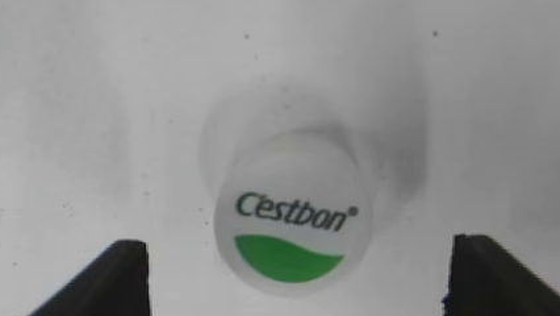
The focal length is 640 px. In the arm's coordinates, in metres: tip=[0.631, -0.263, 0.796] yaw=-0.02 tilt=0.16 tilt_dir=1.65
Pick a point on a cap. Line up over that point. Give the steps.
Cap: pixel (289, 215)
Spot straight below the gripper: (303, 287)
Error right in the image ≈ -0.002 m
Error up in the image ≈ 0.016 m
Image right, in the arm's axes = (cos(yaw), sin(yaw)) = (cos(-0.02), sin(-0.02)) = (1.000, -0.020)
Image up, in the arm's axes = (-sin(yaw), cos(yaw)) = (0.020, 1.000)
Move = error right × image right + error up × image up = -0.002 × (1.000, -0.020) + 0.016 × (0.020, 1.000) = (-0.002, 0.016) m
New position = tip + move = (0.631, -0.263) + (-0.002, 0.016) = (0.629, -0.247) m
Distance to move = √((-0.002)² + 0.016²) = 0.016 m
Lined up before the move (within 0.02 m)? 0.016 < 0.02, so yes
